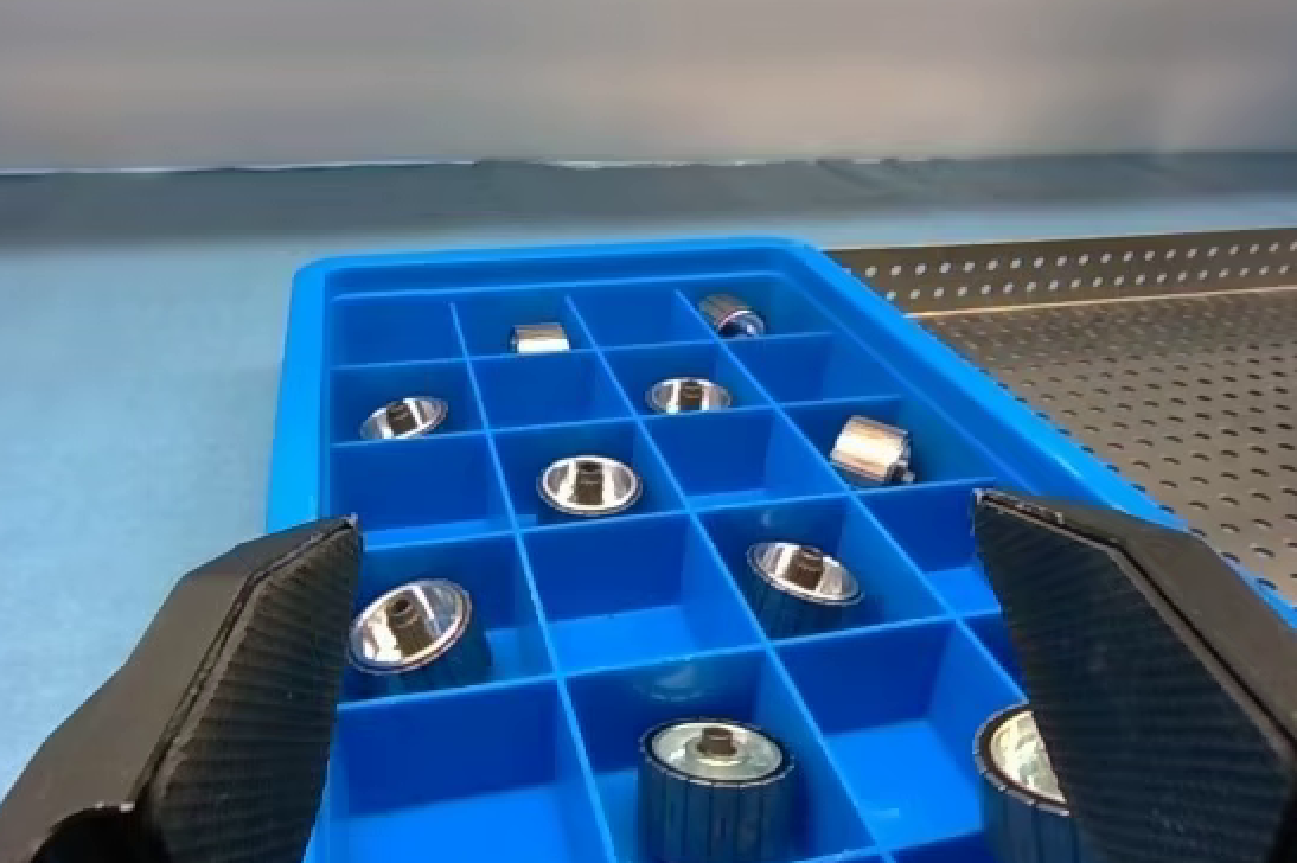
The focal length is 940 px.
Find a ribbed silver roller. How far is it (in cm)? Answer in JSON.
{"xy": [714, 778], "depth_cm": 19.6}
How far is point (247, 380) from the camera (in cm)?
40.4
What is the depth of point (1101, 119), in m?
0.803
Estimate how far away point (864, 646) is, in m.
0.232
